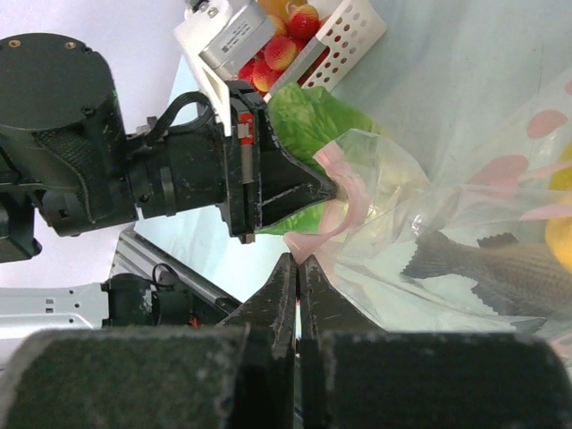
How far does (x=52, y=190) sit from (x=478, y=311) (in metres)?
0.323

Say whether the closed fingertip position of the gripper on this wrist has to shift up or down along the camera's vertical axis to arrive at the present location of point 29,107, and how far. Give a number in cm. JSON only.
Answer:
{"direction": "up", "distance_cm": 6.2}

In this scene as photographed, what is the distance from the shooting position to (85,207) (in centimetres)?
22.1

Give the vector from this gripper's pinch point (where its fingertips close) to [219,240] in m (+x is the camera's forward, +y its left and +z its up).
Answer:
(0.450, 0.107, -0.023)

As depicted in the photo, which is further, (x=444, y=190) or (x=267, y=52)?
(x=267, y=52)

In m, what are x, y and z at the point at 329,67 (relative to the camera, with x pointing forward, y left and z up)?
(0.447, -0.051, 0.172)

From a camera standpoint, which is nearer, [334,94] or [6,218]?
[6,218]

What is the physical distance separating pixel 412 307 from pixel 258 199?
19.2cm

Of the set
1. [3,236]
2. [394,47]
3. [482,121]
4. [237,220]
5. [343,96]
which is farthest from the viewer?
[343,96]

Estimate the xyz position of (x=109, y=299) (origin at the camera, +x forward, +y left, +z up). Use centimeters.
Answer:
(49.9, 22.6, -10.9)

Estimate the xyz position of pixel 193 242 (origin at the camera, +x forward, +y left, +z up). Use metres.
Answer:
(0.647, 0.153, -0.047)

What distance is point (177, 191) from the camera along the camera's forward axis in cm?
24.5

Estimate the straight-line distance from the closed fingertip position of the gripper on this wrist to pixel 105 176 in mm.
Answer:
124

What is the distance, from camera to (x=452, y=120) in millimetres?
371

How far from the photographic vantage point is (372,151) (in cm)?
31.1

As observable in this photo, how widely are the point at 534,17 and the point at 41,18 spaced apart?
722 mm

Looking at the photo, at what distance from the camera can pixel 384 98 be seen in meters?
0.429

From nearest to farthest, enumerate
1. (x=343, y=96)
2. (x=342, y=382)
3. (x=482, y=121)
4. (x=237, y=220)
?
(x=342, y=382) < (x=237, y=220) < (x=482, y=121) < (x=343, y=96)

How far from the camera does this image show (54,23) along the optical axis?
666mm

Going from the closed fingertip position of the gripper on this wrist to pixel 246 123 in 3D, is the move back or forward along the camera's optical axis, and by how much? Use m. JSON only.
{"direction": "forward", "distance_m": 0.081}

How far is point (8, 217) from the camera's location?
0.210 m

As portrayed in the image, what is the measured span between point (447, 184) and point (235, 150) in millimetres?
225

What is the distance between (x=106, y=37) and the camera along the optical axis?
725 mm

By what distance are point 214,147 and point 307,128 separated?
8.6cm

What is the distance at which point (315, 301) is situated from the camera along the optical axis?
0.094m

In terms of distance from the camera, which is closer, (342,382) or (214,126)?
(342,382)

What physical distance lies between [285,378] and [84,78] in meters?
0.170
